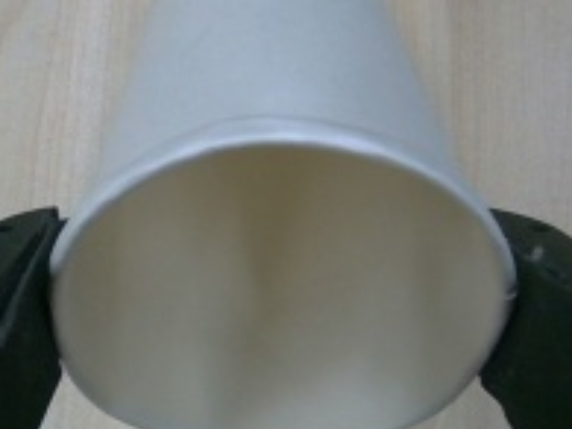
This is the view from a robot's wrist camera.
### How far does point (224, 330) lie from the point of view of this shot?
I'd say 0.089 m.

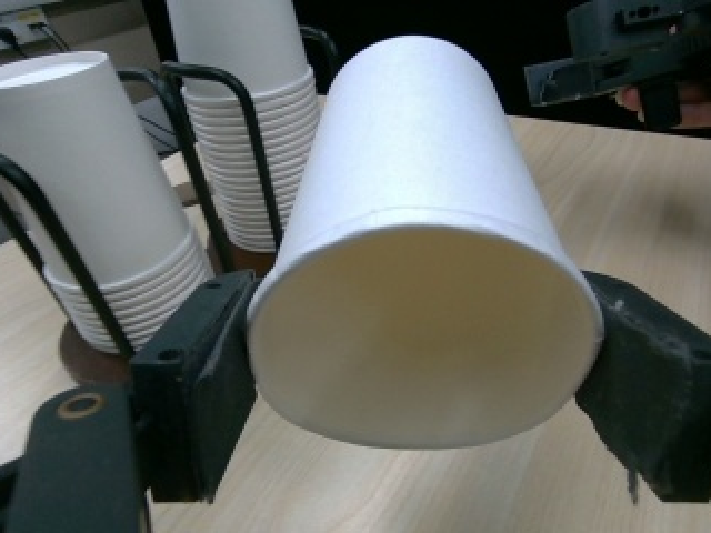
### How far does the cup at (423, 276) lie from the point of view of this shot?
I'd say 0.068 m.

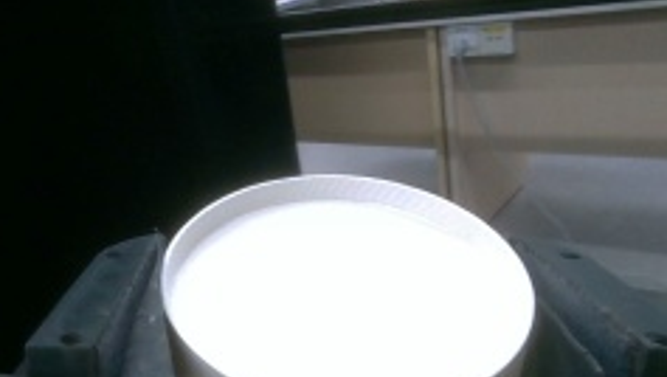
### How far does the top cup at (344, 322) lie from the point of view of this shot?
I'd say 0.082 m.

